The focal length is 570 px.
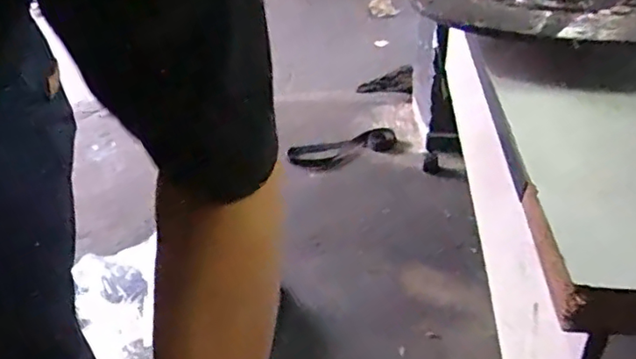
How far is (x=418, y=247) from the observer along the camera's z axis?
1.72m

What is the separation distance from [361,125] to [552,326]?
238.8cm

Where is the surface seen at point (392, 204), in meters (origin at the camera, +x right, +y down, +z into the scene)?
(0.252, 0.083, 1.913)

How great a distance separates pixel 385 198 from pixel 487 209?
90.7 cm

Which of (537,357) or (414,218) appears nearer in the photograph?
(537,357)

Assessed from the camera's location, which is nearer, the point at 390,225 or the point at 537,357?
the point at 537,357

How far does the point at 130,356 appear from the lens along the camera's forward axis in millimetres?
1098

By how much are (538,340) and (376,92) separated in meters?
2.36

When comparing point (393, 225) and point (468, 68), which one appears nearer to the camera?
point (468, 68)

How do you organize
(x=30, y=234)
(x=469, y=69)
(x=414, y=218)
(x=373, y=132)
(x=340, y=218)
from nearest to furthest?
1. (x=30, y=234)
2. (x=469, y=69)
3. (x=414, y=218)
4. (x=340, y=218)
5. (x=373, y=132)

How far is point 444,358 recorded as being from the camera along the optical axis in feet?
4.04

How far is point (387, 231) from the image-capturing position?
1.86 meters

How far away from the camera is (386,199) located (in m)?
1.94

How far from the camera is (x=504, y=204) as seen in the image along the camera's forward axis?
3.330ft

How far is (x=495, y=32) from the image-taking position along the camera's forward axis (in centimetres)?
61.9

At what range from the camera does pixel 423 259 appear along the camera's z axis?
166.3 centimetres

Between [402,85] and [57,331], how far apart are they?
2292 mm

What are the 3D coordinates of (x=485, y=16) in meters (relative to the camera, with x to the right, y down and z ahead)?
(0.191, -0.184, 0.658)

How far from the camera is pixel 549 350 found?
594mm

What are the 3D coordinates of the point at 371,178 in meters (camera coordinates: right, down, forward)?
(0.193, -0.002, 2.033)

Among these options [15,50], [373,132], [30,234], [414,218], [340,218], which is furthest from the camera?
[373,132]

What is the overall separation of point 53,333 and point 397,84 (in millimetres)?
2353

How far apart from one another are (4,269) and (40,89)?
193 millimetres
